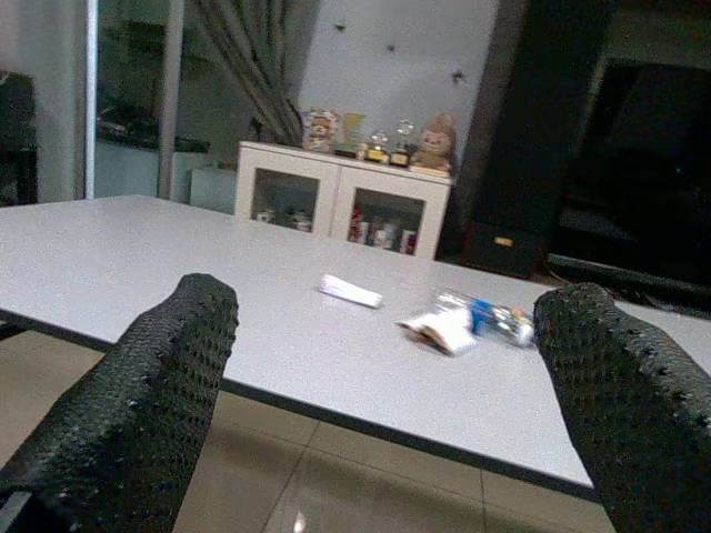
<question>Give me the range from the camera to the wrapper at pixel (450,329).
1) 118.9 cm
2) 59.6 cm</question>
<answer>2)</answer>
<question>camera distance: the spot at (551,332) less than the spot at (137,424)?
1) No
2) Yes</question>
<answer>1)</answer>
<question>Compute the depth of the spot at (299,411) in camera coordinates.
1) 12.8 cm
2) 28.5 cm
3) 19.1 cm
4) 42.5 cm</question>
<answer>4)</answer>
